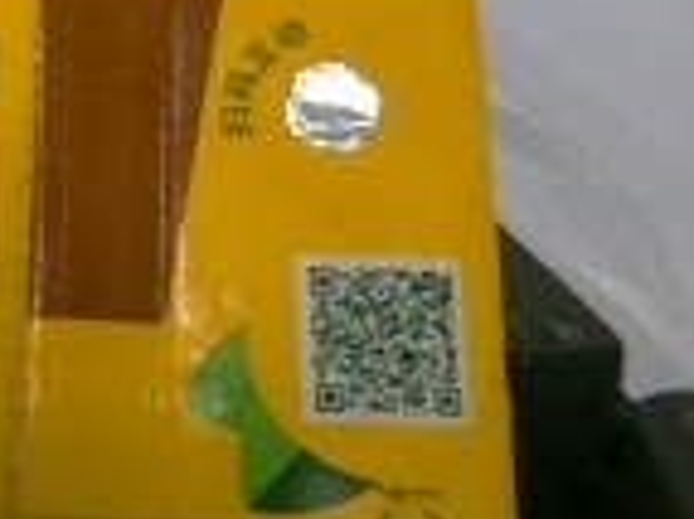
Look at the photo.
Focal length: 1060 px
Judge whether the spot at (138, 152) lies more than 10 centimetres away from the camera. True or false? False.
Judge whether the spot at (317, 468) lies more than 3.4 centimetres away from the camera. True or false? True.
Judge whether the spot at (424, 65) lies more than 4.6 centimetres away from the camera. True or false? True.
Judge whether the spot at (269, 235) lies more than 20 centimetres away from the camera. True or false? False.
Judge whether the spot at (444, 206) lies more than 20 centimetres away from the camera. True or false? False.
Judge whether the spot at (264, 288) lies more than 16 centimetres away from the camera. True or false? False.
